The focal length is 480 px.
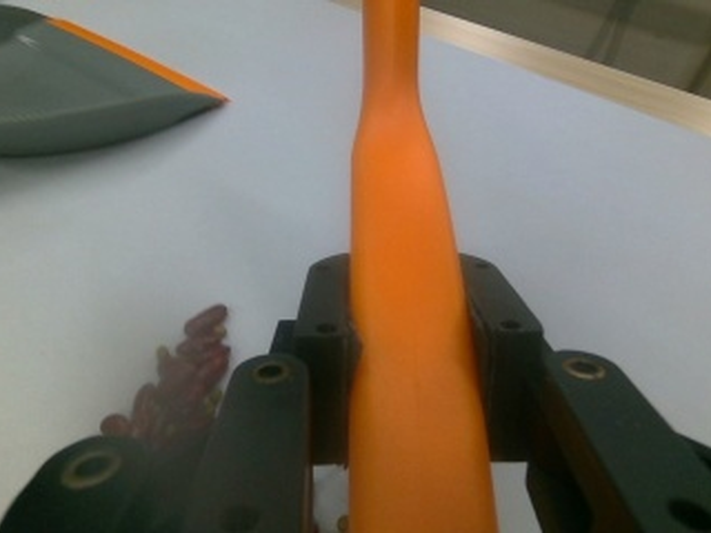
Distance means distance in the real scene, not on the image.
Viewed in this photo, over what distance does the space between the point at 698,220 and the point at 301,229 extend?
0.640 feet

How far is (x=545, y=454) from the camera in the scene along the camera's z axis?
68 millimetres

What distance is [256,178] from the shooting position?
24.5 cm

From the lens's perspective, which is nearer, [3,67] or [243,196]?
[243,196]

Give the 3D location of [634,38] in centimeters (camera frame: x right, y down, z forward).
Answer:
(69.0, -56.4, 118.2)

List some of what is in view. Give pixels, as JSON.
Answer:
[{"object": "handle", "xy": [403, 223]}]

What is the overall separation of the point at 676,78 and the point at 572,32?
0.281 meters

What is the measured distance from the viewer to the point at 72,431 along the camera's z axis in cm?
15.3

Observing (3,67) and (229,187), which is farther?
(3,67)

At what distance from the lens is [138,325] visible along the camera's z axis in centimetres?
18.2

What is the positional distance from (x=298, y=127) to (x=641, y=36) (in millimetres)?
1255

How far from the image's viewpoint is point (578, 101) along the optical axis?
0.310 meters

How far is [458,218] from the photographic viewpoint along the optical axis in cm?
23.0

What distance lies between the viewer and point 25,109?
0.902 ft

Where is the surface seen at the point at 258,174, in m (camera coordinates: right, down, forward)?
(-0.049, -0.047, 0.247)

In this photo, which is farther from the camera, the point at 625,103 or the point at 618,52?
the point at 618,52

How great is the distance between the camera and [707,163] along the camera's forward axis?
270 millimetres

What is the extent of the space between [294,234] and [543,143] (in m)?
0.158
